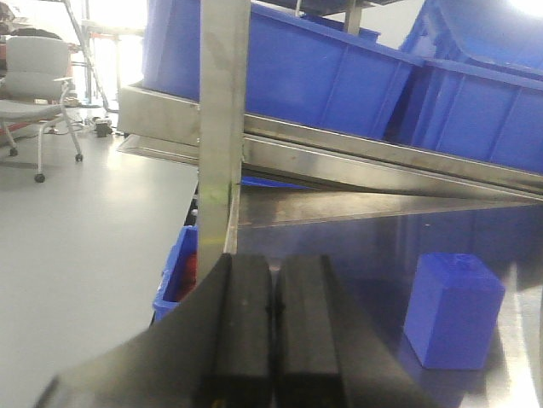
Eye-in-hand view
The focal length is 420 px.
which nearer pixel <210, 304> or pixel <282, 179>: pixel <210, 304>
pixel <123, 97> depth from viewpoint: 62.3 cm
measured distance pixel <123, 97> to pixel <210, 304>: 60.1 cm
